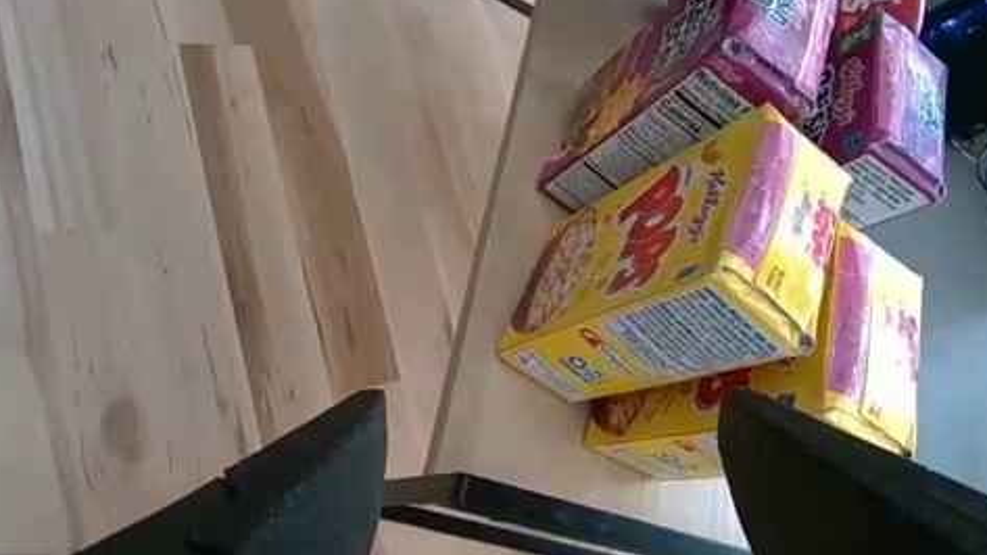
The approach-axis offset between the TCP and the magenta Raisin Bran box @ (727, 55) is 14 cm.
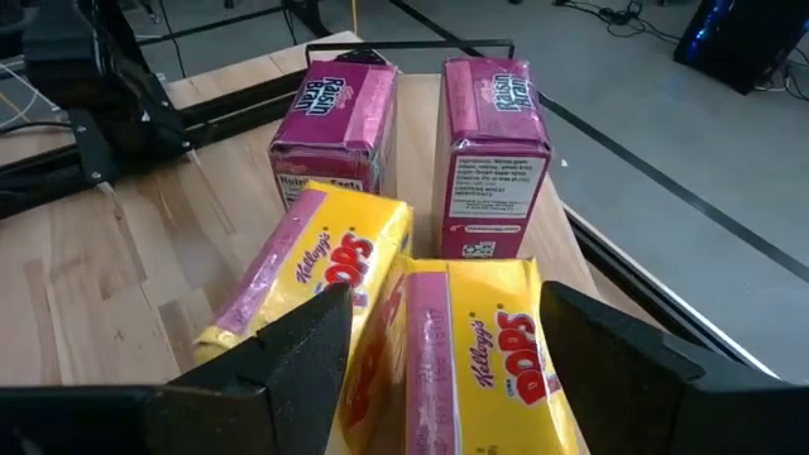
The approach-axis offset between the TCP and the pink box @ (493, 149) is 7 cm.
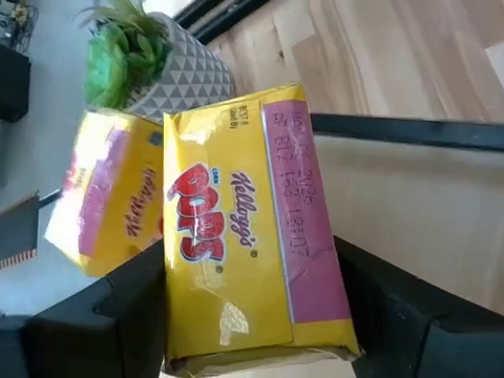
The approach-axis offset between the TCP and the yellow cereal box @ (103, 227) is 3 cm.
